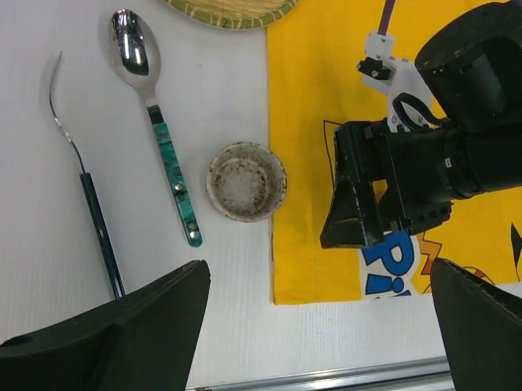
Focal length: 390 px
What horizontal direction, left or right, takes the dark-handled fork at (88, 197) to the cup at (247, 182) in this picture? Answer in JSON. Answer: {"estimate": "right"}
Across the image, toward the cup at (247, 182), which way does the teal-handled spoon at (157, 117) need to go? Left or right? Answer in JSON. Answer: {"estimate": "right"}
Compared to the teal-handled spoon at (157, 117), which way vertically is the dark-handled fork at (88, 197) in the image, down or up? Answer in JSON. Answer: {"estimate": "down"}
What vertical direction in the picture is the teal-handled spoon at (157, 117) from the cup at (247, 182), up or down? Answer in JSON. Answer: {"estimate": "up"}
